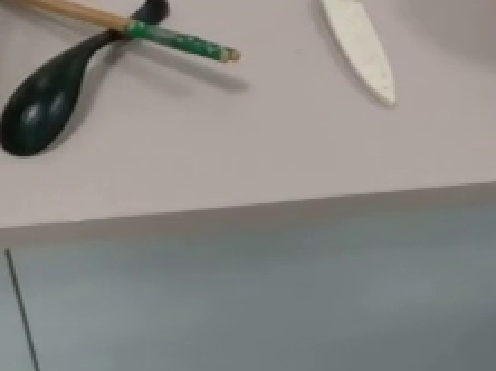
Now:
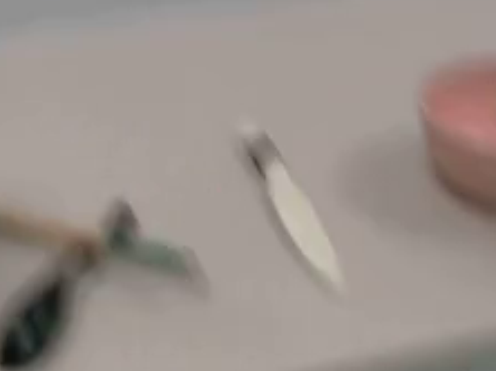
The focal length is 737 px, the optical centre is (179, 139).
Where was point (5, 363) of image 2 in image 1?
[11, 150]
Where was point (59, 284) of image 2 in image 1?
[77, 66]
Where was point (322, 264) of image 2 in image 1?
[377, 80]
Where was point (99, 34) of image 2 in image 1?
out of view
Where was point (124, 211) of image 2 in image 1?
[156, 1]
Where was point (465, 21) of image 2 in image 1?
out of view
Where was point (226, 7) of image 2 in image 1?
out of view
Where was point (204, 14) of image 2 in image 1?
out of view
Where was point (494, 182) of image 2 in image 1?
out of view
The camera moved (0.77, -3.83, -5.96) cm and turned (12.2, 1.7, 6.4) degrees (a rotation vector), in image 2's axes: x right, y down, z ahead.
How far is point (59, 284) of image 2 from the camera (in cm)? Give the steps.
Same point in image 1: (77, 66)
Lens distortion: small
Corrected for the turn = (77, 66) rotated by (-12.2, -1.7, -6.4) degrees = (55, 236)
Shift in y = 236 - 284 = -48 px
Pixels from centre = 236 - 139 = 97 px
Depth = (focal length * move down - pixels from centre * move ahead) / shift = (737 * (-3.83) - 97 * (-5.96)) / (-48) = (-2822.71 - (-578.12)) / (-48) = -2244.59 / (-48) = 46.8 cm
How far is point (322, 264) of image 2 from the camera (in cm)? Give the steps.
Same point in image 1: (377, 80)
Lens distortion: small
Corrected for the turn = (377, 80) rotated by (-12.2, -1.7, -6.4) degrees = (355, 217)
Shift in y = 217 - 264 = -47 px
Pixels from centre = 217 - 139 = 78 px
Depth = (focal length * move down - pixels from centre * move ahead) / shift = (737 * (-3.83) - 78 * (-5.96)) / (-47) = (-2822.71 - (-464.88)) / (-47) = -2357.83 / (-47) = 50.2 cm
